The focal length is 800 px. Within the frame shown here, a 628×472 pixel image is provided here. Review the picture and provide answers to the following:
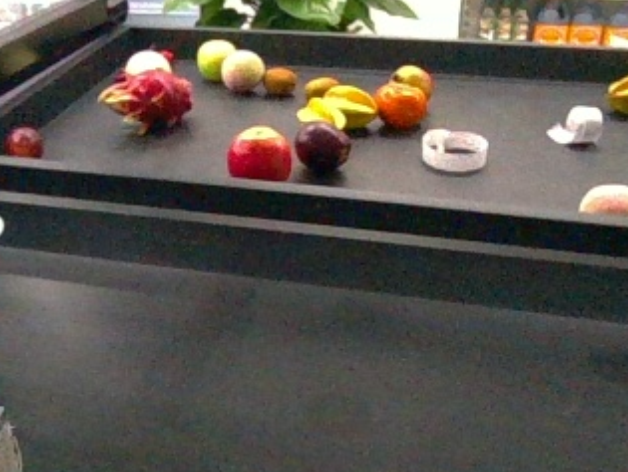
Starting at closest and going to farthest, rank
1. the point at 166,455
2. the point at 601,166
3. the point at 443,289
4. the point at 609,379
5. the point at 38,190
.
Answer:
the point at 166,455, the point at 609,379, the point at 443,289, the point at 38,190, the point at 601,166

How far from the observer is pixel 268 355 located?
825mm

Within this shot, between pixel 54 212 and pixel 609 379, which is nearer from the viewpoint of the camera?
pixel 609 379

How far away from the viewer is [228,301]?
0.91 metres

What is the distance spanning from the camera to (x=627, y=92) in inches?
55.41

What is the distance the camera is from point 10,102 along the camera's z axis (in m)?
1.26

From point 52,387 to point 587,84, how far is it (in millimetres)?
1213

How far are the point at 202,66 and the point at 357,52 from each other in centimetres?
32.1

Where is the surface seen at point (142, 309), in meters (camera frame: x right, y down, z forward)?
(-0.194, 0.084, 0.888)

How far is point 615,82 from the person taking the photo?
62.01 inches

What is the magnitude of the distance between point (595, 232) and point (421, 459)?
0.39 meters

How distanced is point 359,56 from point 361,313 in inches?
34.40

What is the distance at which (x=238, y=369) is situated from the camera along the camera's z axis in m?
0.80

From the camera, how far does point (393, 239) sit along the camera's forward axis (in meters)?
0.91

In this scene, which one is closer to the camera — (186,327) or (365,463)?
(365,463)

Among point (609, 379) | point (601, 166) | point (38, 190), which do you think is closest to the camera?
point (609, 379)

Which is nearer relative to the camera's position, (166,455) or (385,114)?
(166,455)

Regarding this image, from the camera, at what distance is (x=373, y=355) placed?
832mm

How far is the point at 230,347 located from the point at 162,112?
607 mm

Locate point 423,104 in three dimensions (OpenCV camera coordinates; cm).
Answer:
(18.5, -22.3, 137.1)

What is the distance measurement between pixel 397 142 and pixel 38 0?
810 mm

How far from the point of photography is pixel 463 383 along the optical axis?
80.0 cm

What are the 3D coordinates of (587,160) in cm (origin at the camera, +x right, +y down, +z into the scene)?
(42.4, -11.8, 126.9)
